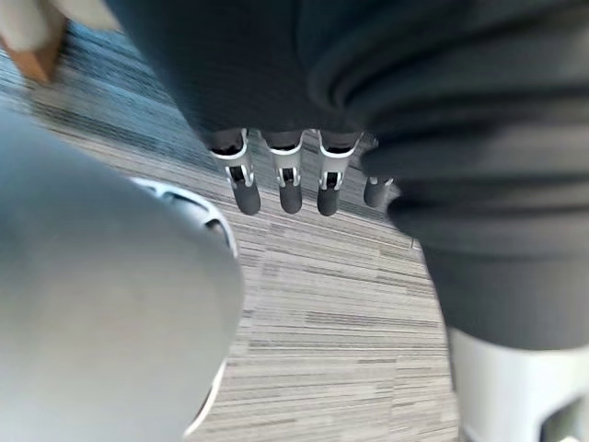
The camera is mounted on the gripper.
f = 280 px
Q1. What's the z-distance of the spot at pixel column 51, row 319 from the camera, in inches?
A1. 3.2 in.

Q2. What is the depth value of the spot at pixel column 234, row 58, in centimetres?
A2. 6.7 cm.

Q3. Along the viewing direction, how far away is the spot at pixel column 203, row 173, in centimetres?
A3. 57.0 cm.

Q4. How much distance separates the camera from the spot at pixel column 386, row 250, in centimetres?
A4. 80.6 cm.

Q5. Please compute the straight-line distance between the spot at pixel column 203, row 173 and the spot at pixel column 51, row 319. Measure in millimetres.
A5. 525 mm.

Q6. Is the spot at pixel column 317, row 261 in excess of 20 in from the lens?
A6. Yes.

